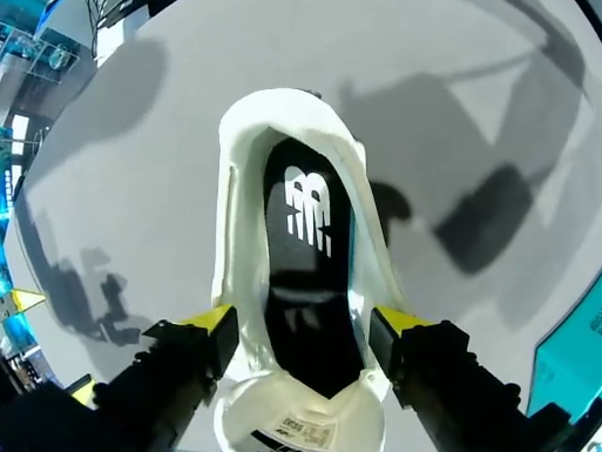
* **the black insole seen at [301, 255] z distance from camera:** 0.17 m
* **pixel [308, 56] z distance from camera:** 0.18 m
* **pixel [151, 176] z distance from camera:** 0.21 m
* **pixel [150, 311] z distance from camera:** 0.23 m
